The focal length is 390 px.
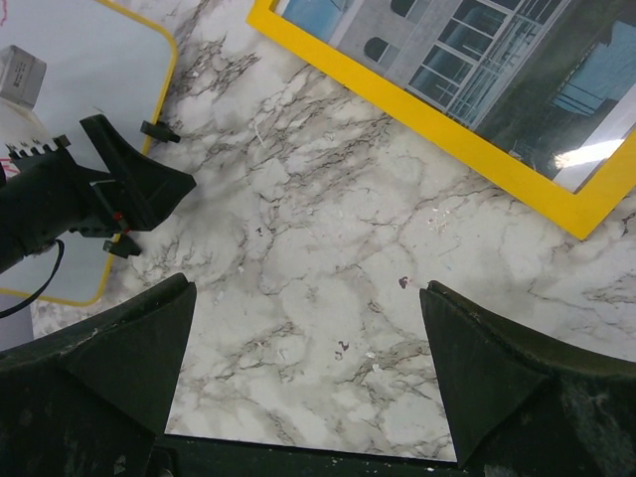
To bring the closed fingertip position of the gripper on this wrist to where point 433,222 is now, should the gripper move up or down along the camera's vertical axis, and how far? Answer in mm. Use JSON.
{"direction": "up", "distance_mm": 34}

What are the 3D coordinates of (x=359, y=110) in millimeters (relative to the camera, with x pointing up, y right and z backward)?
(110, 32, -326)

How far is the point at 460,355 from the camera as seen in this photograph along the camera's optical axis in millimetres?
110

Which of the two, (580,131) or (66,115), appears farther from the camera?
(66,115)

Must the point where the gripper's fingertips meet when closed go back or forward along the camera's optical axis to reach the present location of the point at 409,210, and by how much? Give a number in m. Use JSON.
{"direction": "forward", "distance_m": 0.157}

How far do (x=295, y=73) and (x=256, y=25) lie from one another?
0.06 m

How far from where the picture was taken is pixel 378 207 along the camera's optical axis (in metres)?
0.32

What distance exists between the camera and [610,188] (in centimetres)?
22.4

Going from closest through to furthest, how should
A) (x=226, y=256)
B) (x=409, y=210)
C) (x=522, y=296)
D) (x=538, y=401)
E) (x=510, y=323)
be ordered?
1. (x=538, y=401)
2. (x=510, y=323)
3. (x=522, y=296)
4. (x=409, y=210)
5. (x=226, y=256)

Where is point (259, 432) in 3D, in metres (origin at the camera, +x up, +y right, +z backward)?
(-0.194, -0.062, -0.392)

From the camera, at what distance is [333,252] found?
0.34 m

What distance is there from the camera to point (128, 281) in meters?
0.50

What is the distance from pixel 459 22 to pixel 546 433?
28.3 centimetres

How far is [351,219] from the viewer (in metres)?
0.33

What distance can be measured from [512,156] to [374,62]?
13.0 cm

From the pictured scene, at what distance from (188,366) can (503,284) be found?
1.142 ft

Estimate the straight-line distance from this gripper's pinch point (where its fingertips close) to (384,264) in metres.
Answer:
0.18

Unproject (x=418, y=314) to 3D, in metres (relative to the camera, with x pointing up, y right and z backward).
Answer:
(-0.057, 0.076, -0.304)

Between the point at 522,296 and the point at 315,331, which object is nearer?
the point at 522,296

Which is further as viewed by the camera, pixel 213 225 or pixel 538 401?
pixel 213 225

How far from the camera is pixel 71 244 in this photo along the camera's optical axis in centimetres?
45.7

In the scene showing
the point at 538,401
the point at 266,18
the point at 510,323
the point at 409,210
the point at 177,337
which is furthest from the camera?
the point at 266,18

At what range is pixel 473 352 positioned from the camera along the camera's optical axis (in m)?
0.10

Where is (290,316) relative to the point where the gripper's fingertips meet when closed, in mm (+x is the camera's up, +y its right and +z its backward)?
(-51, -23, -219)

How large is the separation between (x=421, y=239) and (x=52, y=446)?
0.866 feet

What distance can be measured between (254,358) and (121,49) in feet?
1.17

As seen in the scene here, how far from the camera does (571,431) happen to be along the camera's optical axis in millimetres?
63
